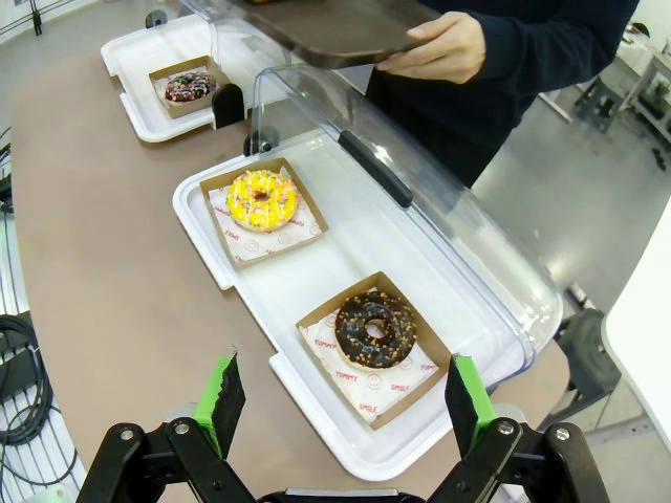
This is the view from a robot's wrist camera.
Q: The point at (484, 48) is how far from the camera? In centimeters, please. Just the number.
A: 33.0
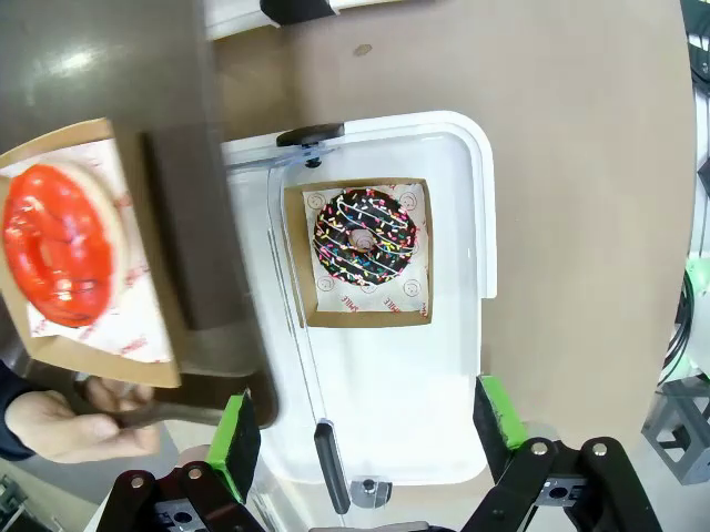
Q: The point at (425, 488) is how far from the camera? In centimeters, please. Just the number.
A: 52.8
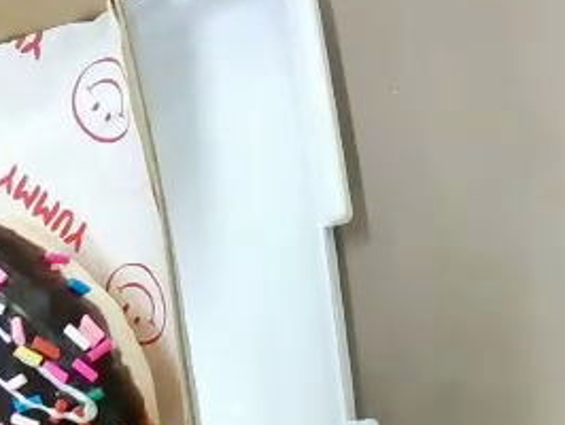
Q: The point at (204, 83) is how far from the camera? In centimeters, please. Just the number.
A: 46.1
